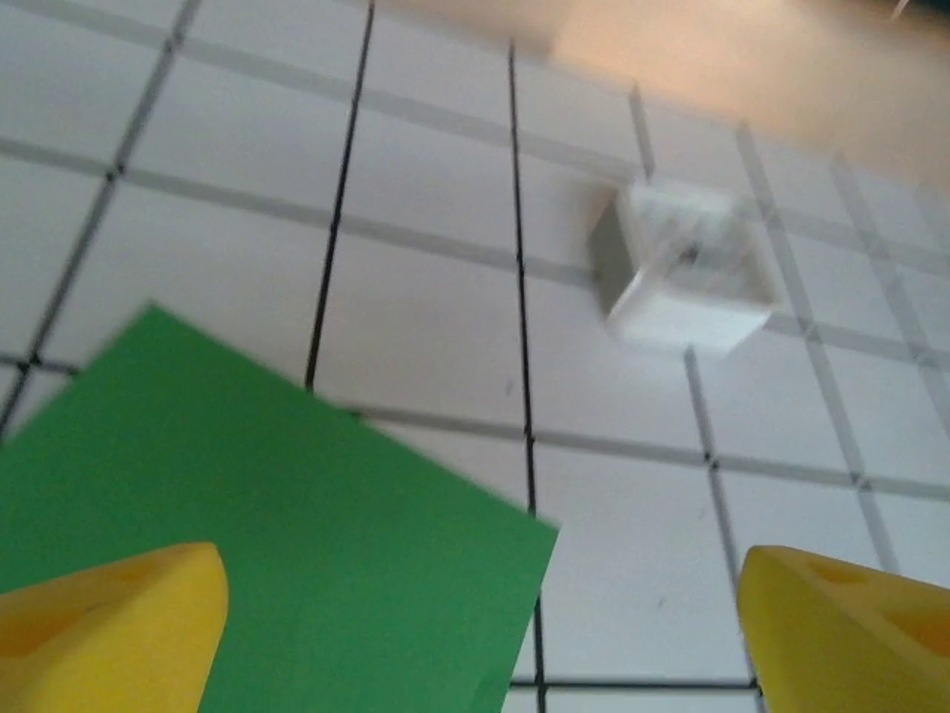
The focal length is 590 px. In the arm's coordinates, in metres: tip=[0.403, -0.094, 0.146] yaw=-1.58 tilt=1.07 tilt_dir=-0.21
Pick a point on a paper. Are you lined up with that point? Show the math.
Paper: pixel (282, 550)
Going straight down, the gripper lands at: (342, 661)
Offset right in the image ~ -0.025 m
Offset up in the image ~ 0.035 m
Image right, in the arm's axes = (cos(yaw), sin(yaw)) = (cos(-1.58), sin(-1.58)) = (-0.009, -1.000)
Image up, in the arm's axes = (-sin(yaw), cos(yaw)) = (1.000, -0.009)
Move = offset right * image right + offset up * image up = -0.025 * (-0.009, -1.000) + 0.035 * (1.000, -0.009) = (0.035, 0.025) m
New position = tip + move = (0.403, -0.094) + (0.035, 0.025) = (0.438, -0.069) m
Length of the move = sqrt(0.035**2 + 0.025**2) = 0.043 m
Lined up (within 0.02 m)? 0.043 >= 0.02, so no
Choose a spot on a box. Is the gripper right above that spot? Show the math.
Box: pixel (683, 268)
Going straight down, the gripper lands at: (342, 661)
Offset right in the image ~ 0.149 m
Offset up in the image ~ 0.188 m
Image right, in the arm's axes = (cos(yaw), sin(yaw)) = (cos(-1.58), sin(-1.58)) = (-0.009, -1.000)
Image up, in the arm's axes = (-sin(yaw), cos(yaw)) = (1.000, -0.009)
Move = offset right * image right + offset up * image up = 0.149 * (-0.009, -1.000) + 0.188 * (1.000, -0.009) = (0.187, -0.151) m
New position = tip + move = (0.403, -0.094) + (0.187, -0.151) = (0.590, -0.245) m
Length of the move = sqrt(0.187**2 + (-0.151)**2) = 0.240 m
Lined up (within 0.02 m)? 0.240 >= 0.02, so no
